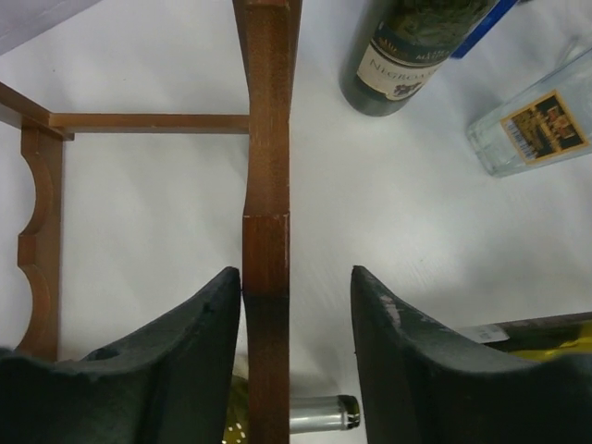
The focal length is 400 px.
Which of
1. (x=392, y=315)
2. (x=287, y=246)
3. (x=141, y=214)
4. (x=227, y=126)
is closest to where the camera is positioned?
(x=392, y=315)

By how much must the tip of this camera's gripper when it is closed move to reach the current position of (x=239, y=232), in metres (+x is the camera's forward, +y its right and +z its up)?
(0.237, -0.054, 0.009)

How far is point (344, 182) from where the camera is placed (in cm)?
39.3

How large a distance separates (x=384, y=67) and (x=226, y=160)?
17.3 cm

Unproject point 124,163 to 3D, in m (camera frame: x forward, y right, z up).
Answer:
(0.385, -0.165, 0.057)

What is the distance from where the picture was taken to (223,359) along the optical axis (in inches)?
4.42

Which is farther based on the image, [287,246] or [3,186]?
[3,186]

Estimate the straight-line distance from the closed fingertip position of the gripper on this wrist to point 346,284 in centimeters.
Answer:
24.6

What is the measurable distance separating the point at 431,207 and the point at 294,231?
138 millimetres

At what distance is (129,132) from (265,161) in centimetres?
28.8

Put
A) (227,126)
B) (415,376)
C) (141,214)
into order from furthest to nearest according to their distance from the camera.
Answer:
(141,214) > (227,126) > (415,376)

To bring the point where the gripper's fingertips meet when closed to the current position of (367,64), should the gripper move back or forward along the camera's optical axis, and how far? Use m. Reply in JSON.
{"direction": "forward", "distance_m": 0.155}

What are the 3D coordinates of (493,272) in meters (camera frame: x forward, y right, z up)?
(0.394, 0.196, -0.050)

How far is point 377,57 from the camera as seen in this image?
28.8cm

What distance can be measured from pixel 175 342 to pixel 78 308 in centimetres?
35.2

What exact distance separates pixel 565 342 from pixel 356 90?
0.259 m

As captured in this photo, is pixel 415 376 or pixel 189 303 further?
pixel 189 303

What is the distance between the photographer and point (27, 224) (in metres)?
0.377

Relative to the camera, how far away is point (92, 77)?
389 mm

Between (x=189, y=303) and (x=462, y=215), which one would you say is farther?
(x=462, y=215)

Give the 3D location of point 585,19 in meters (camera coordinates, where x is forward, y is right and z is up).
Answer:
(0.414, 0.305, 0.213)

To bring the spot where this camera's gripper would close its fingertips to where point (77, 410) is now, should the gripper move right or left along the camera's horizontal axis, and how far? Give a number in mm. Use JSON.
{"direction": "left", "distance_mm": 25}

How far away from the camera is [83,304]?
1.231ft

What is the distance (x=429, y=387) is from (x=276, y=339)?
75mm

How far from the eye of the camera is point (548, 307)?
39.4 cm

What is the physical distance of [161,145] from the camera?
38.8cm

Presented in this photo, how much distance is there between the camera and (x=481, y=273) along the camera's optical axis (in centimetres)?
39.3
